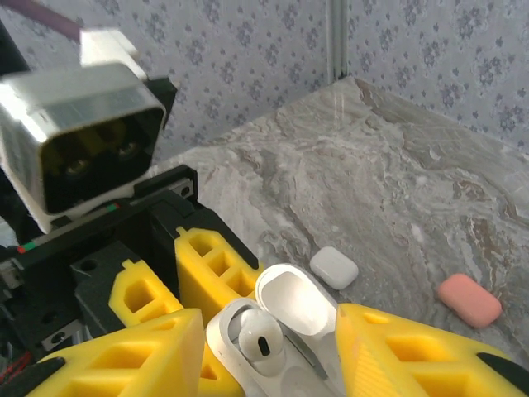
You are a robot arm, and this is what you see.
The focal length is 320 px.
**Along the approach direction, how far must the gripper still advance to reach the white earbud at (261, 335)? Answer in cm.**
0.7 centimeters

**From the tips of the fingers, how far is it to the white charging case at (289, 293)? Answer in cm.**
3.3 centimeters

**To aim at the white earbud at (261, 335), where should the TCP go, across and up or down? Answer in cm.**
0.3 centimeters to the left, 1.4 centimeters down

